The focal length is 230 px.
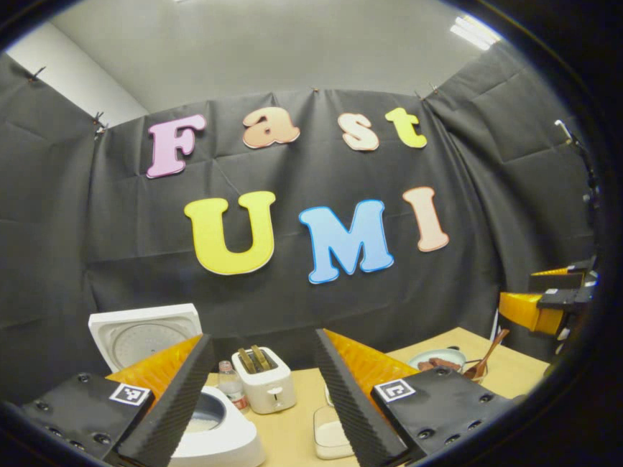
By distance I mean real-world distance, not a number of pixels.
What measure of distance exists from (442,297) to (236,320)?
0.957 meters

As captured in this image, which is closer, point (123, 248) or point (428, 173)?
point (123, 248)

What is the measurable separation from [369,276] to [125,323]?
34.06 inches

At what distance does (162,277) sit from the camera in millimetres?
756

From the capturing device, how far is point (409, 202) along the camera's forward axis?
1003mm

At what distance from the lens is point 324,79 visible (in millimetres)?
2045

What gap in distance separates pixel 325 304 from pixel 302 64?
8.075ft

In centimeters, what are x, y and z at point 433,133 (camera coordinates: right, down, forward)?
(75.9, -63.6, 109.7)

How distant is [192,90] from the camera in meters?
1.854

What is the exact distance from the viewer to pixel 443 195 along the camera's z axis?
1038 millimetres

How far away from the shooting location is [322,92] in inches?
41.49

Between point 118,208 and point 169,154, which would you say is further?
point 169,154

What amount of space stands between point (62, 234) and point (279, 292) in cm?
95.9

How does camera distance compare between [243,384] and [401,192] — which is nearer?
[243,384]

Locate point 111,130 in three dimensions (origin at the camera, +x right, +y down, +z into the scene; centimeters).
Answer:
(-106.4, -67.6, 78.4)

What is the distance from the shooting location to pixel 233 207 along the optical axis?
871 mm

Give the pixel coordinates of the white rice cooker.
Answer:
(223, 441)

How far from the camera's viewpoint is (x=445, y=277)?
968mm
